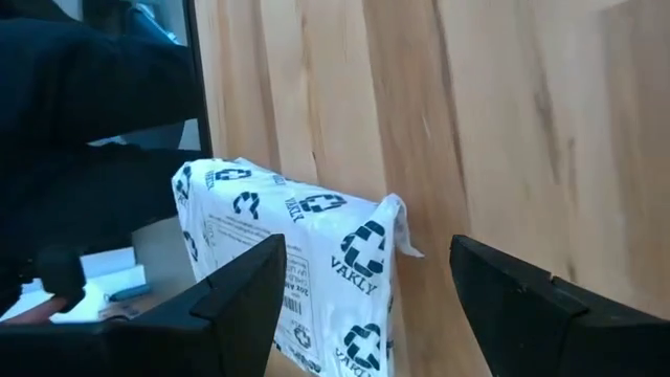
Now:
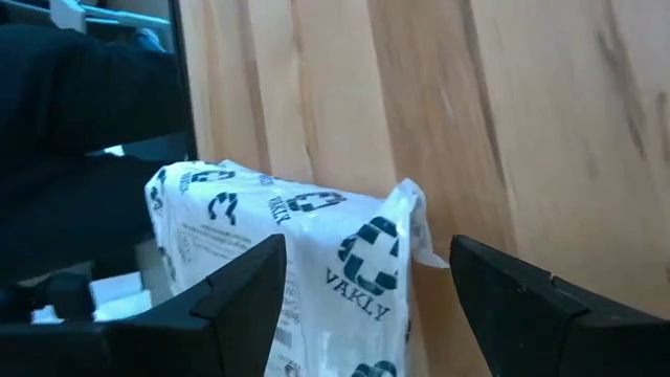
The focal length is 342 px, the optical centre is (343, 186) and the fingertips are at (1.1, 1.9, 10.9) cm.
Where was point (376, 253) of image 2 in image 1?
[368, 247]
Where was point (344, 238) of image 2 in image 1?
[346, 235]
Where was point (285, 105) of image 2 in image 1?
[294, 115]
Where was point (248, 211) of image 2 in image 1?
[269, 209]
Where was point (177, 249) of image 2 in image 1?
[202, 234]
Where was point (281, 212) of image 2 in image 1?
[296, 211]
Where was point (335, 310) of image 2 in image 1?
[337, 287]
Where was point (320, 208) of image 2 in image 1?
[327, 210]
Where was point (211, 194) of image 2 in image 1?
[236, 192]
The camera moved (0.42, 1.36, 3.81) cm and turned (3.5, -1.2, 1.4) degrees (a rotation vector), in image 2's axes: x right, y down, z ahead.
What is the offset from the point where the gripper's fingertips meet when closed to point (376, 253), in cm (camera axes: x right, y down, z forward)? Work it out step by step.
Match in image 1: (368, 247)
Lens distortion: small
Corrected for the turn = (368, 247) rotated by (-3.5, 1.2, -1.4) degrees = (377, 268)
Parallax in y = 268 - 253 = 15 px
Pixels from centre = 268 - 186 = 82 px
Depth = (focal length * move down - pixels from centre * move ahead) / parallax = (342 * 1.36 - 82 * 3.81) / 15 = (465.12 - 312.42) / 15 = 152.7 / 15 = 10.2 cm
Right of the camera = (x - centre x) * depth / focal length = (376 - 343) * 10.2 / 342 = 1.0 cm
Down from the camera = (y - centre y) * depth / focal length = (253 - 186) * 10.2 / 342 = 2.0 cm
From the fingertips = (right, down, depth) - fingertips = (1.0, 2.0, 10.2) - (1.1, 1.9, 10.9) = (-0.1, 0.1, -0.7) cm
If I closed now, would that point be between the fingertips? yes
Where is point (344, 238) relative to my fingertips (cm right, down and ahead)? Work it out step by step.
Match in image 1: (346, 235)
Lens distortion: small
Corrected for the turn = (346, 235) rotated by (-3.5, 1.2, -1.4) degrees = (355, 256)
Parallax in y = 256 - 238 = 18 px
Pixels from centre = 256 - 186 = 70 px
Depth = (focal length * move down - pixels from centre * move ahead) / parallax = (342 * 1.36 - 70 * 3.81) / 18 = (465.12 - 266.7) / 18 = 198.42 / 18 = 11.0 cm
Right of the camera = (x - centre x) * depth / focal length = (344 - 343) * 11.0 / 342 = 0.0 cm
Down from the camera = (y - centre y) * depth / focal length = (238 - 186) * 11.0 / 342 = 1.7 cm
From the fingertips = (right, down, depth) - fingertips = (0.0, 1.7, 11.0) - (1.1, 1.9, 10.9) = (-1.1, -0.2, 0.1) cm
If I closed now, would that point be between the fingertips? yes
